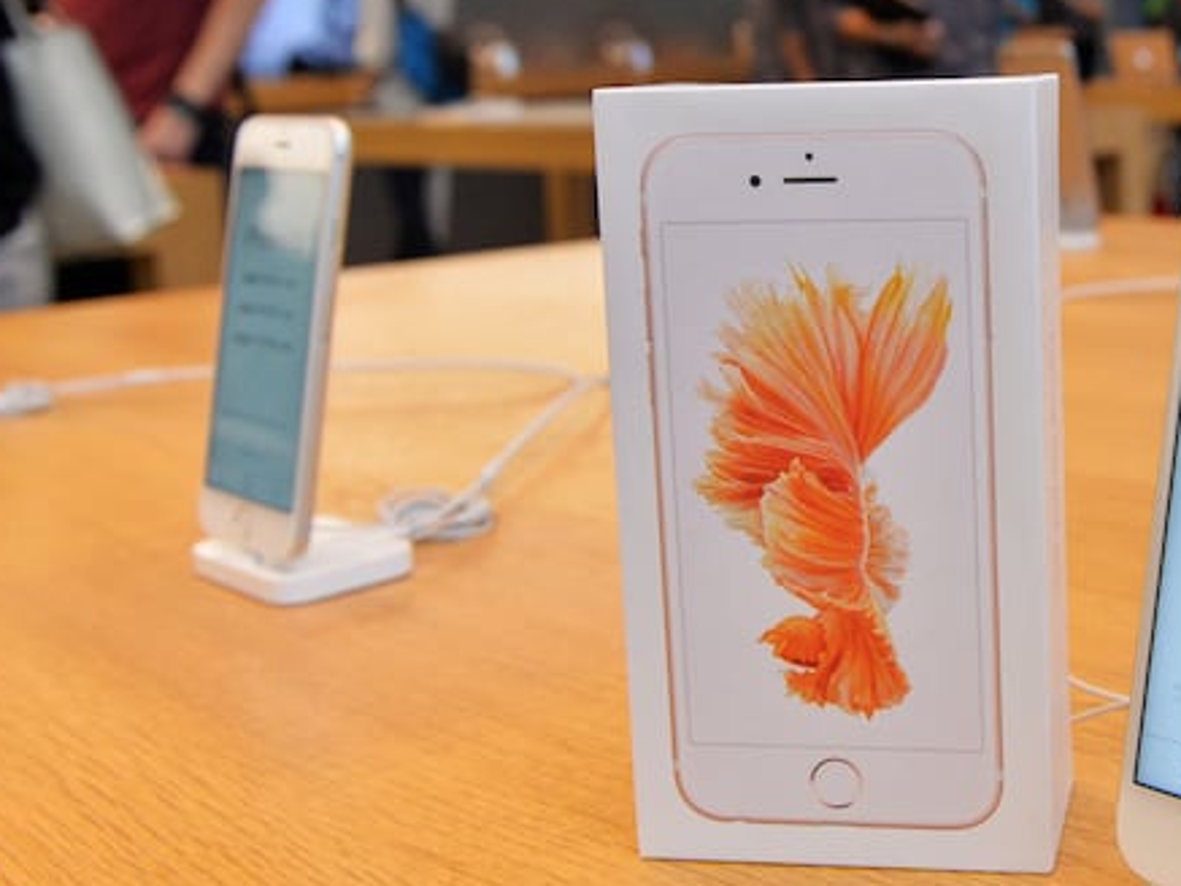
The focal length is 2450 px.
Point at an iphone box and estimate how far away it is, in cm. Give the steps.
Pixel: (841, 468)
Endpoints: (814, 85), (863, 863)
Size in pixels = √((863 − 814)² + (863 − 85)²) = 780 px
Actual size ≈ 15.4 cm
Distance = focal length × actual size / size in pixels = 2450 × 15.4 / 780 = 48.4 cm
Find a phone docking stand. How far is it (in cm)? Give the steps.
Pixel: (309, 568)
Endpoints: (198, 574), (409, 560)
Size in pixels = √((409 − 198)² + (574 − 560)²) = 211 px
Actual size ≈ 5.7 cm
Distance = focal length × actual size / size in pixels = 2450 × 5.7 / 211 = 66.2 cm
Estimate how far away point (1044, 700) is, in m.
0.47
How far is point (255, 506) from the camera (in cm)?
65.6
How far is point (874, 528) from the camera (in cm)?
48.2
